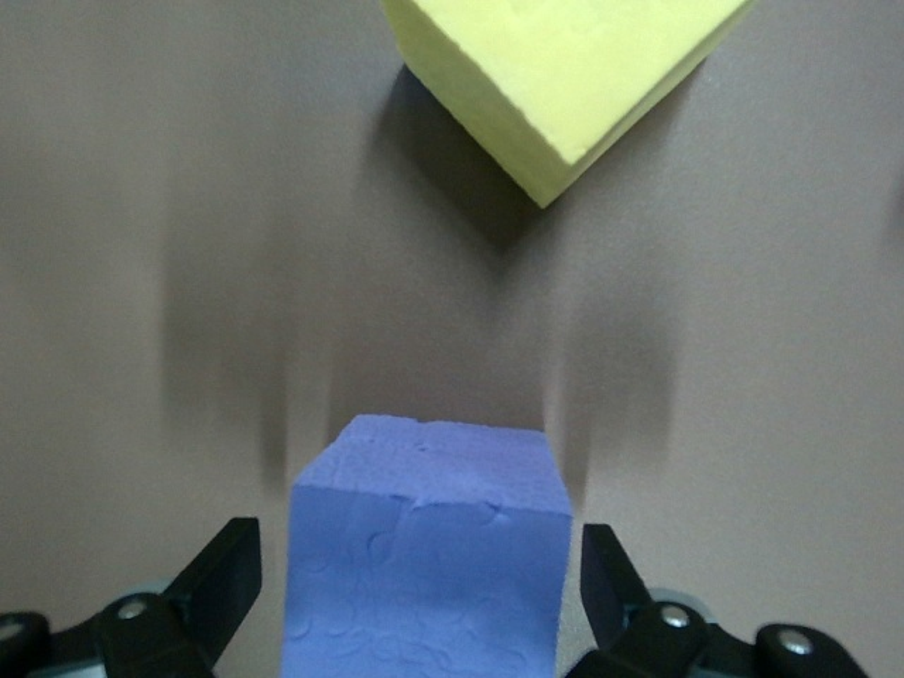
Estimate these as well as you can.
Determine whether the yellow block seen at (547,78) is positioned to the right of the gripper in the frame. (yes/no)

yes

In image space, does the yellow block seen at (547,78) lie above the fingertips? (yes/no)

yes

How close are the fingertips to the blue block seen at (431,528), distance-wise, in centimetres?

5.9 centimetres

